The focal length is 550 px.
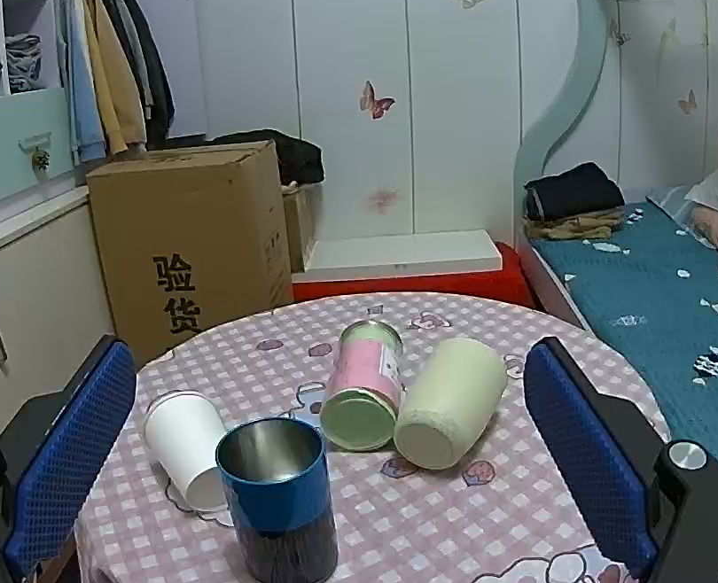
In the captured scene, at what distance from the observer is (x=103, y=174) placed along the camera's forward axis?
4.024ft

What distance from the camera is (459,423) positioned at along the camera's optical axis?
42.1cm

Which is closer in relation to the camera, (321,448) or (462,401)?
(321,448)

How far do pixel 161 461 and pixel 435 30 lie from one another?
1.708 metres

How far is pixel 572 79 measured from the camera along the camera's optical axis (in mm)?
1730

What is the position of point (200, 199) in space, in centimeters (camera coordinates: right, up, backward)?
(-37.1, 21.0, -123.4)

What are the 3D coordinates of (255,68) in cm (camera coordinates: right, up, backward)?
(-36.2, 77.7, -178.5)

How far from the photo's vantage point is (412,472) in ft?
1.463

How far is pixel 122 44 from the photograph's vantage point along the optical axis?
1.439 m

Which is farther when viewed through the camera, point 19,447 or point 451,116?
point 451,116

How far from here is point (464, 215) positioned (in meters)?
1.971

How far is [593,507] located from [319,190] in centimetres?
190.6

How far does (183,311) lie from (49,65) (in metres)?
0.788

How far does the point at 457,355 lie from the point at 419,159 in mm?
1522

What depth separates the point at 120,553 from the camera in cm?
35.7

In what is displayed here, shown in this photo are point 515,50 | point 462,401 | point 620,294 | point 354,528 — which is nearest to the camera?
point 354,528

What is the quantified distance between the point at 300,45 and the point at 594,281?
1234 millimetres

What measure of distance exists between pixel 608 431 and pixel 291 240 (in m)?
1.621

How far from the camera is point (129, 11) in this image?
4.917ft

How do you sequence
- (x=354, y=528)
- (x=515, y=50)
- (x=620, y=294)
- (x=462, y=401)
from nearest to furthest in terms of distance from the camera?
(x=354, y=528) < (x=462, y=401) < (x=620, y=294) < (x=515, y=50)

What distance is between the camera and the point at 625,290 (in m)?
1.314

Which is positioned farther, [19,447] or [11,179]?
[11,179]

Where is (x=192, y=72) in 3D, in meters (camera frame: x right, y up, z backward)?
(-0.578, 0.751, -1.729)
